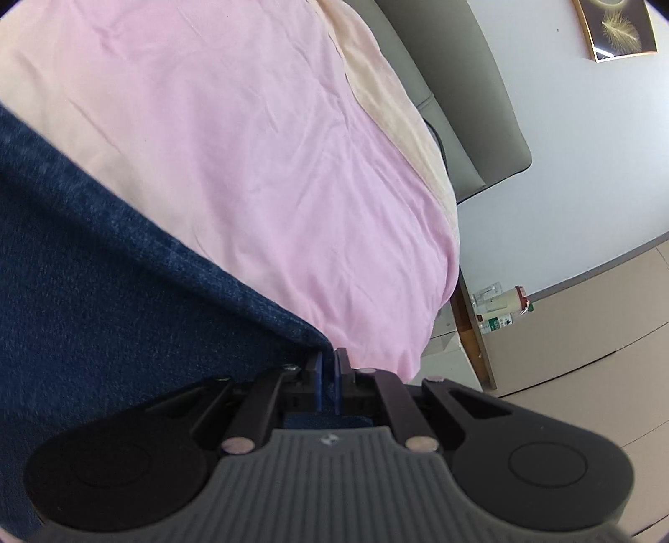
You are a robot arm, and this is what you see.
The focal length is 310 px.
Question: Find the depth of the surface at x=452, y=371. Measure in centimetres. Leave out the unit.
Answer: 97.2

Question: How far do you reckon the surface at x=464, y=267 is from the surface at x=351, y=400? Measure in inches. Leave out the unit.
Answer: 47.7

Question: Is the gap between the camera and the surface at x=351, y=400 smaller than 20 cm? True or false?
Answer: True.

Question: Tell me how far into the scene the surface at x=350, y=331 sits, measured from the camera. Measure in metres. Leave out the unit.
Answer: 0.345

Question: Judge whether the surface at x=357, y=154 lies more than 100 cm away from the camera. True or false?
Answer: False.

